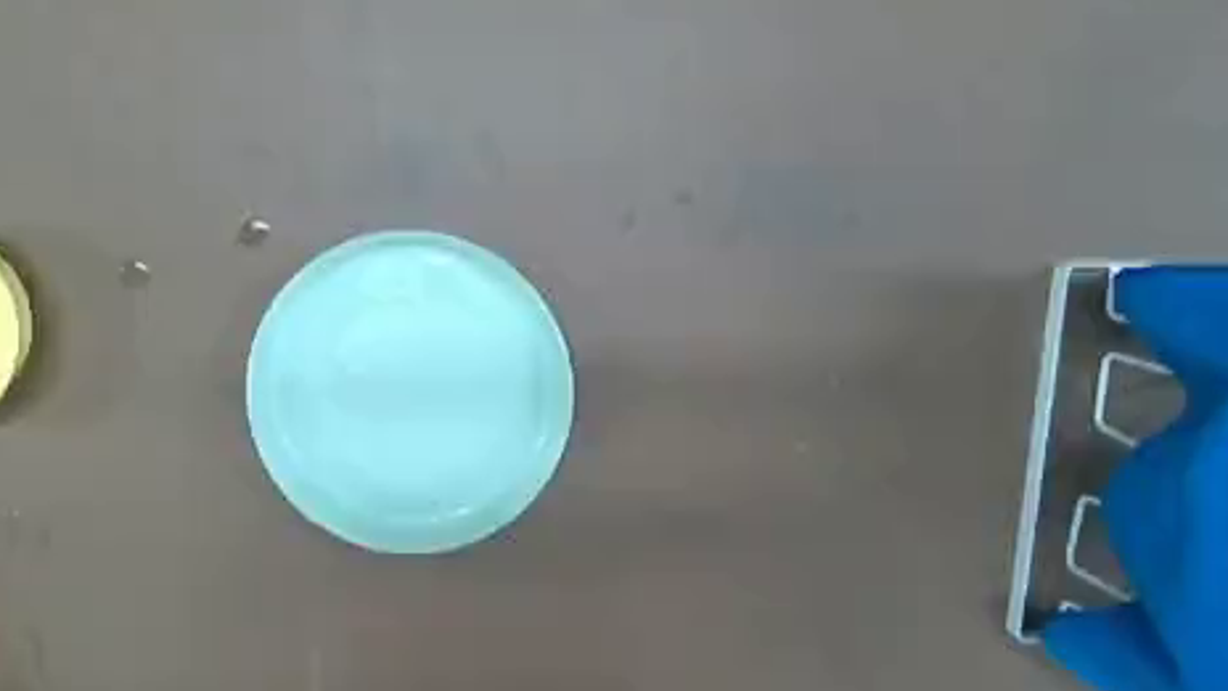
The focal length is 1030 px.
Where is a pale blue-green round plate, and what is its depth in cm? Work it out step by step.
Pixel: (411, 369)
Edges: (247, 391), (572, 391)
Size in the image = 572 - 247 = 325 px
Actual size ≈ 18.3 cm
Distance = focal length * actual size / size in the image = 1030 * 18.3 / 325 = 58.0 cm
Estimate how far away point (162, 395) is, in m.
0.597
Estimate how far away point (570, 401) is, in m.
0.575
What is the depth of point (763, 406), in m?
0.595
